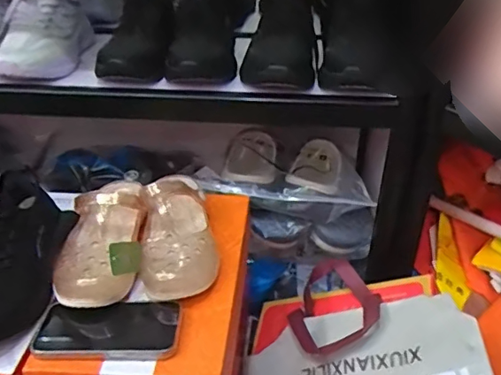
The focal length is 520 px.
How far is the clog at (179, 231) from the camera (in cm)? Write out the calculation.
Opposite edges: (179, 175), (179, 299)
Actual size ~ 15.1 cm
Size in the image = 299 - 175 = 124 px
Depth = focal length * actual size / size in the image = 520 * 15.1 / 124 = 63.3 cm
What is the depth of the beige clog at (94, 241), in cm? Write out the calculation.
Opposite edges: (109, 183), (91, 307)
Actual size ~ 14.6 cm
Size in the image = sqrt((109 - 91)**2 + (307 - 183)**2) = 125 px
Depth = focal length * actual size / size in the image = 520 * 14.6 / 125 = 60.7 cm
